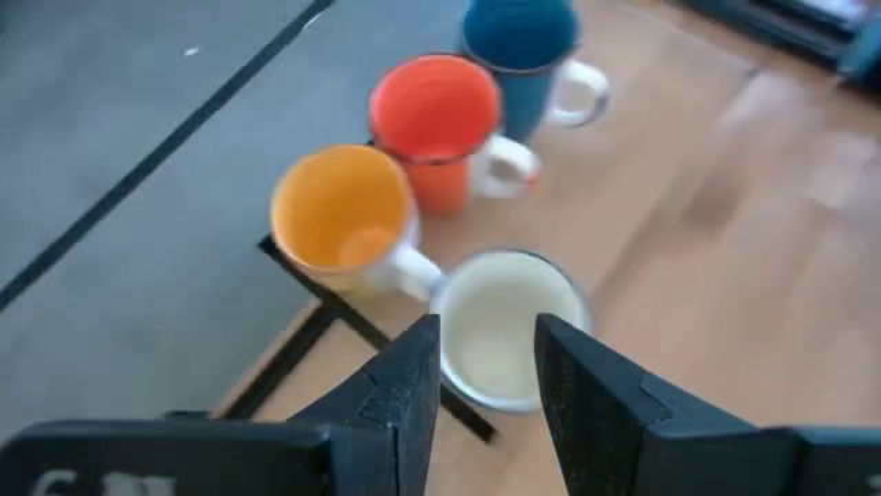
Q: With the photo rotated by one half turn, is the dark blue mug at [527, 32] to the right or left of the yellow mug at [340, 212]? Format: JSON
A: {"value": "left"}
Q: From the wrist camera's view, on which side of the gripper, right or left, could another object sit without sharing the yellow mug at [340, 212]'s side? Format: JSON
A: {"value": "right"}
